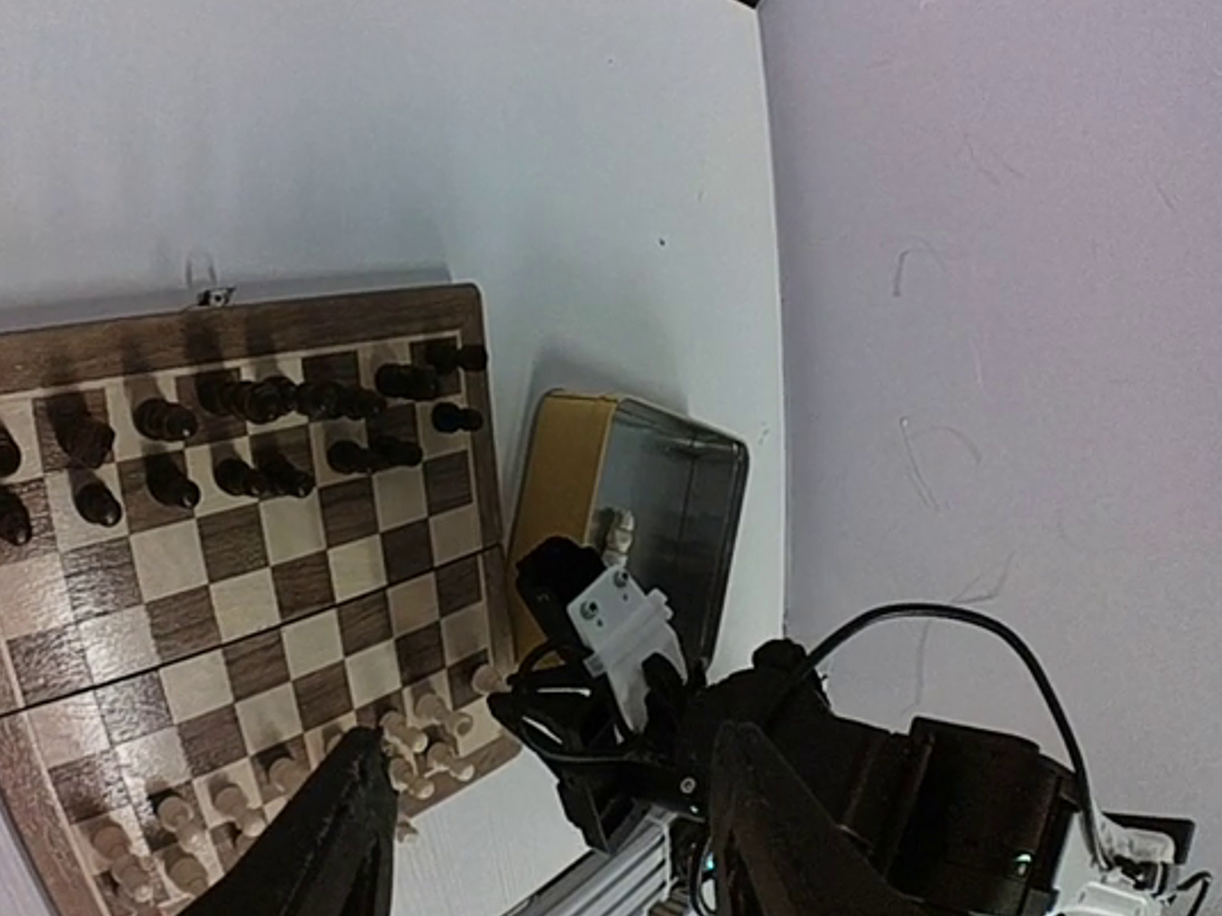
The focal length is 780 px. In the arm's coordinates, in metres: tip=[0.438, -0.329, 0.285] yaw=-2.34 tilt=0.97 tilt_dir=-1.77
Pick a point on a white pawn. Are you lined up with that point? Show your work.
White pawn: at (430, 706)
Where the gripper would land if lowered vertically: (53, 510)
Error right in the image ≈ 0.184 m
Error up in the image ≈ -0.122 m
Image right, in the arm's axes = (cos(yaw), sin(yaw)) = (cos(-2.34), sin(-2.34)) = (-0.696, -0.718)
Image up, in the arm's axes = (-sin(yaw), cos(yaw)) = (0.718, -0.696)
Move = error right × image right + error up × image up = 0.184 × (-0.696, -0.718) + (-0.122) × (0.718, -0.696) = (-0.216, -0.047) m
Goal = tip + move = (0.438, -0.329) + (-0.216, -0.047) = (0.222, -0.376) m
Length of the move = √((-0.216)² + (-0.047)²) = 0.221 m
Lined up (within 0.02 m)? 0.221 ≥ 0.02, so no
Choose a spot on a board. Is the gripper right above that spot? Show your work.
Board: at (151, 656)
Where the gripper would land if lowered vertically: (53, 510)
Error right in the image ≈ 0.038 m
Error up in the image ≈ -0.065 m
Image right, in the arm's axes = (cos(yaw), sin(yaw)) = (cos(-2.34), sin(-2.34)) = (-0.696, -0.718)
Image up, in the arm's axes = (-sin(yaw), cos(yaw)) = (0.718, -0.696)
Move = error right × image right + error up × image up = 0.038 × (-0.696, -0.718) + (-0.065) × (0.718, -0.696) = (-0.073, 0.018) m
Goal = tip + move = (0.438, -0.329) + (-0.073, 0.018) = (0.365, -0.311) m
Length of the move = √((-0.073)² + 0.018²) = 0.075 m
Lined up (within 0.02 m)? 0.075 ≥ 0.02, so no
